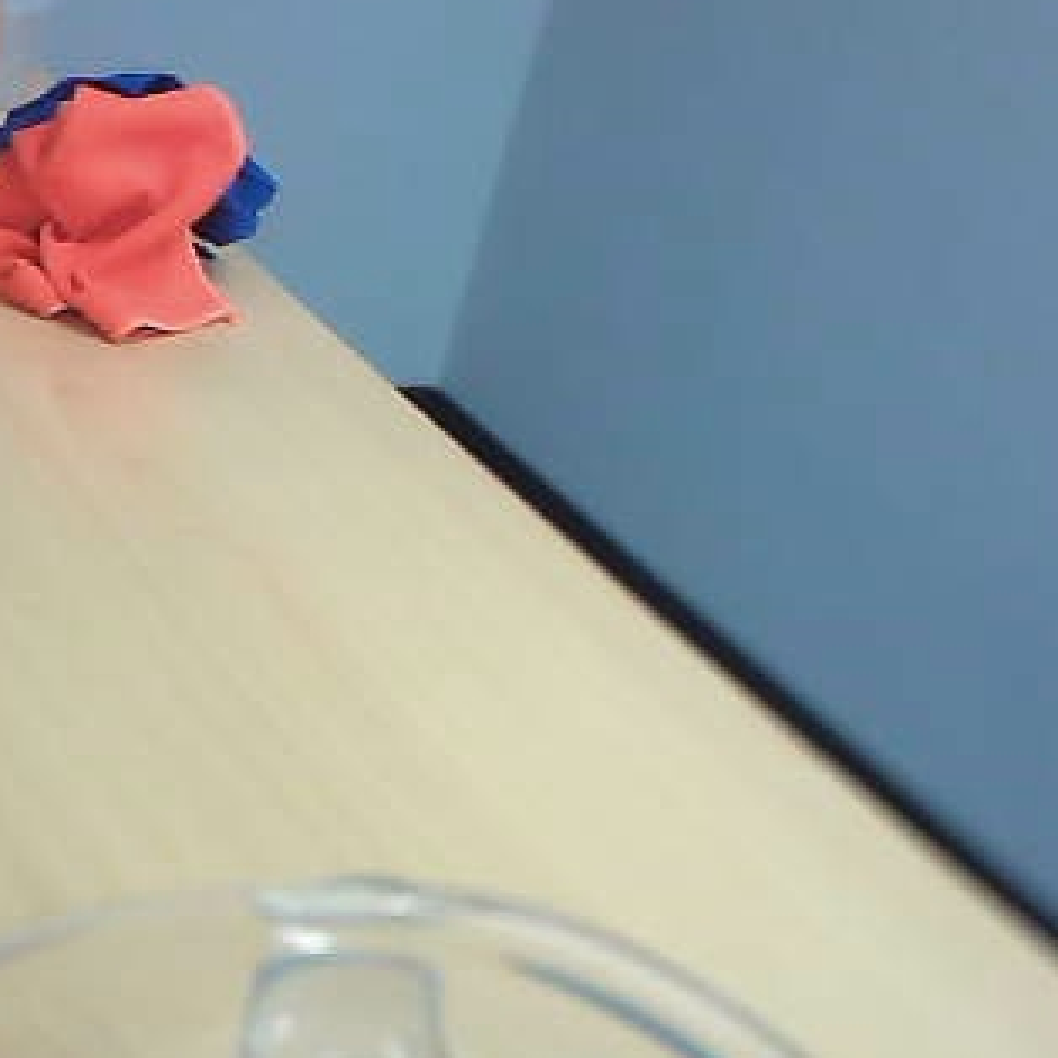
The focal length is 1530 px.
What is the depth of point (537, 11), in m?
2.309
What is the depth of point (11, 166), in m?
0.804
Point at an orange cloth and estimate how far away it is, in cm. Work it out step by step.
Location: (82, 213)
Edges: (88, 89), (95, 324)
Size in the image = sqrt((95 - 88)^2 + (324 - 89)^2) = 235 px
Actual size ≈ 11.9 cm
Depth = focal length * actual size / size in the image = 1530 * 11.9 / 235 = 77.5 cm
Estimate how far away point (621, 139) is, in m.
2.244
